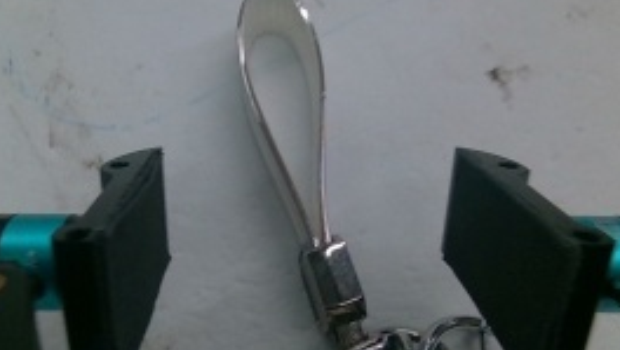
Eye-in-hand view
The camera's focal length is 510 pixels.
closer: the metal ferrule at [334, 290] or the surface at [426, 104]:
the metal ferrule at [334, 290]
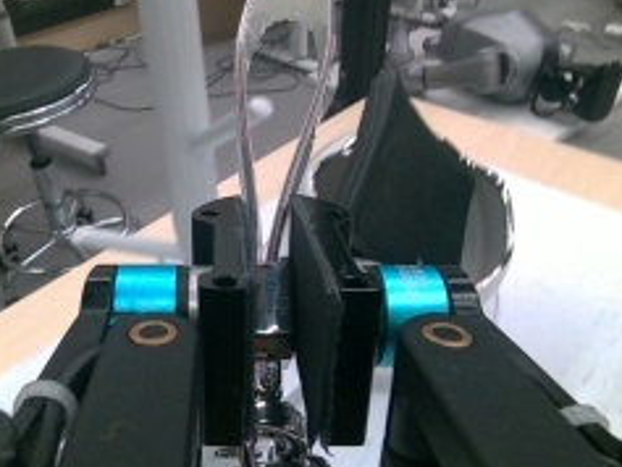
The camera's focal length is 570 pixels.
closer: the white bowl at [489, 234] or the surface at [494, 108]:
the white bowl at [489, 234]
